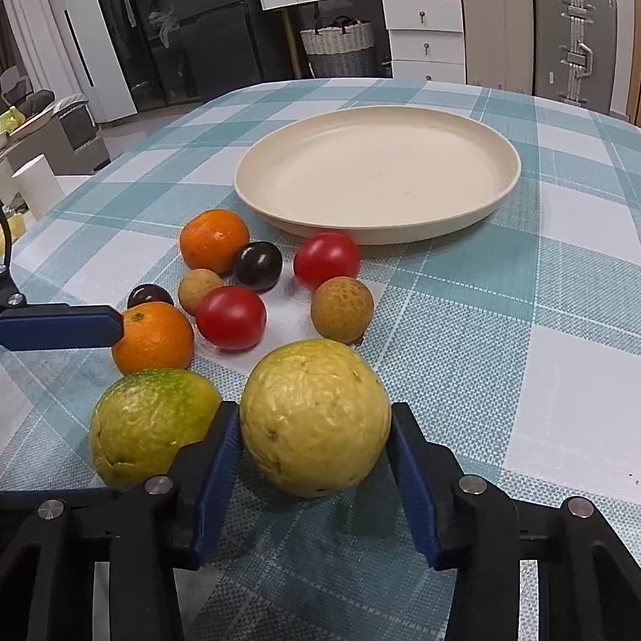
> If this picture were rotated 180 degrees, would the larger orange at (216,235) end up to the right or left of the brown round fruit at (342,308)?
right
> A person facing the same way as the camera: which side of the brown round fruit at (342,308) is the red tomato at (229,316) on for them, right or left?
left
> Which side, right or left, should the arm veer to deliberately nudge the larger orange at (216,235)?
left
